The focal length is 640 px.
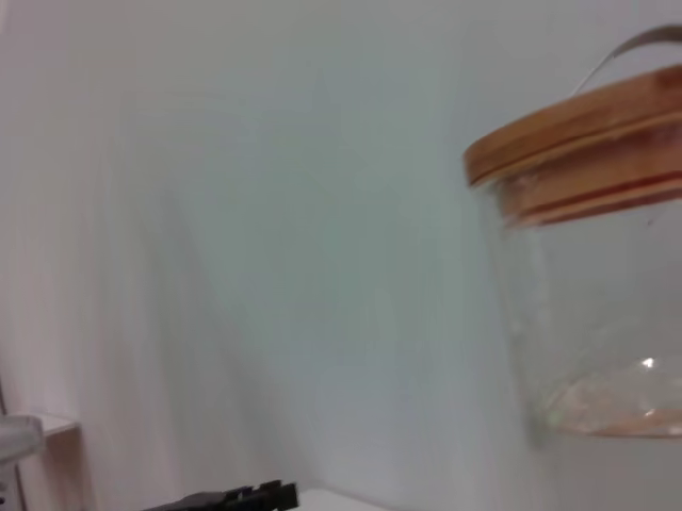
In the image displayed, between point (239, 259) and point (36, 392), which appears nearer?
point (239, 259)

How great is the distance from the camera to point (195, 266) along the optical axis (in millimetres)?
1036

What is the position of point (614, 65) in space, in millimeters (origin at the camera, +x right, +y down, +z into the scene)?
(194, -140, 476)

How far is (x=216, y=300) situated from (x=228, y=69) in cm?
34.6

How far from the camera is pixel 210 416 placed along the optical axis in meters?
1.07

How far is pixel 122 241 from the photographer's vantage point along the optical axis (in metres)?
1.23

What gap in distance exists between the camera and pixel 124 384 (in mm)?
1329

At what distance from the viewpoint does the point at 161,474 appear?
4.109 ft

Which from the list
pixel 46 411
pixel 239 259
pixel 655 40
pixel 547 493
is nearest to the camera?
pixel 655 40

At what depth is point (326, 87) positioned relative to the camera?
73.9cm

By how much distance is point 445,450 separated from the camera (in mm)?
684

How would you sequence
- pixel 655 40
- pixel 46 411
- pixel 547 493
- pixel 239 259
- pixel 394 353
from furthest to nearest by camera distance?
pixel 46 411, pixel 239 259, pixel 394 353, pixel 547 493, pixel 655 40

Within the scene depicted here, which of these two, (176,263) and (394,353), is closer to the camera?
(394,353)

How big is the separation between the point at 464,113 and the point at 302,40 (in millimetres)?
256

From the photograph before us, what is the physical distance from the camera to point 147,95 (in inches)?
42.17

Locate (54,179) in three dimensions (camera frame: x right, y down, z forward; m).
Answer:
(-0.657, -0.174, 1.459)

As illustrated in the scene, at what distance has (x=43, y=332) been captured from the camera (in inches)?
66.48

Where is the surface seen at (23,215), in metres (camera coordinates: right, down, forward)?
(-0.831, -0.107, 1.670)

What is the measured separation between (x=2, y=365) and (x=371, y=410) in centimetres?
168.9

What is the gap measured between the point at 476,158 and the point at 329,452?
66.2cm

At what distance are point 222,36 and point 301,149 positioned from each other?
221 millimetres

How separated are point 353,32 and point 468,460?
0.46 m

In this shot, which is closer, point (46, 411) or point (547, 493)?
point (547, 493)
